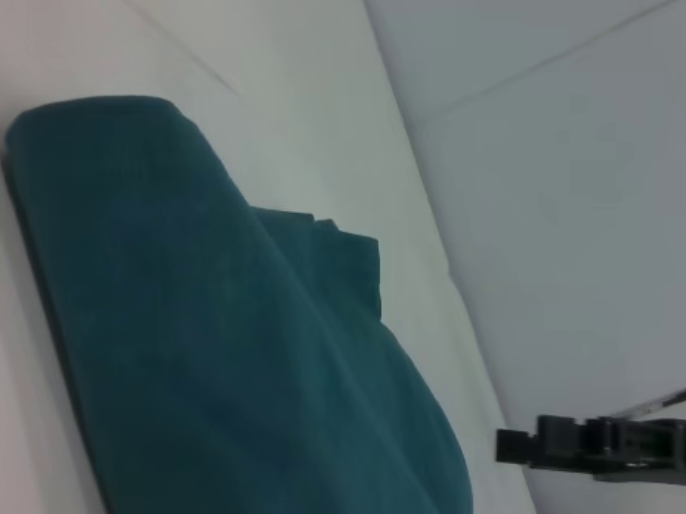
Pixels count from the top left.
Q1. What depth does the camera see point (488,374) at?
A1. roughly 89.1 cm

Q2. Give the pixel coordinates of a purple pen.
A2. I can't see the purple pen here.

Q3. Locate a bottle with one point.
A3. I can't spot any bottle.

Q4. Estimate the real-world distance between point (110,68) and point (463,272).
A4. roughly 58.2 cm

